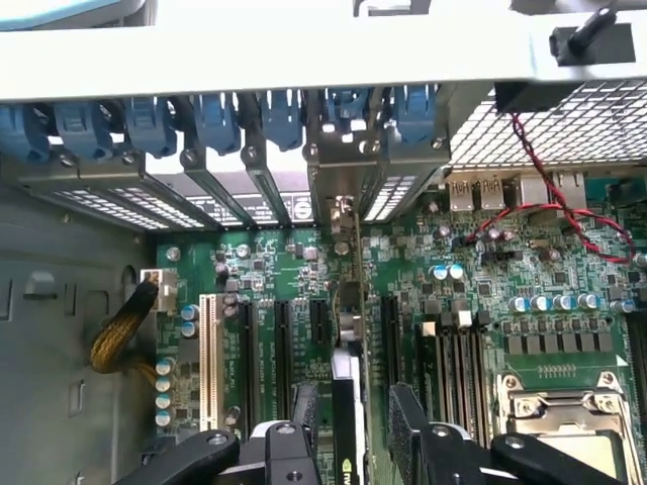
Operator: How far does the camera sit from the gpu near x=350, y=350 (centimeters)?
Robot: 16.9
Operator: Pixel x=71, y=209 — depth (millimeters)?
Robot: 169
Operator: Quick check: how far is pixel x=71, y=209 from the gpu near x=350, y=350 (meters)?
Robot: 0.134
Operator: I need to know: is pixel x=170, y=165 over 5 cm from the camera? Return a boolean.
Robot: True
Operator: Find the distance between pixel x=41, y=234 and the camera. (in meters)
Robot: 0.152
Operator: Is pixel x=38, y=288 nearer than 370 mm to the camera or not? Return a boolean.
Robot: True
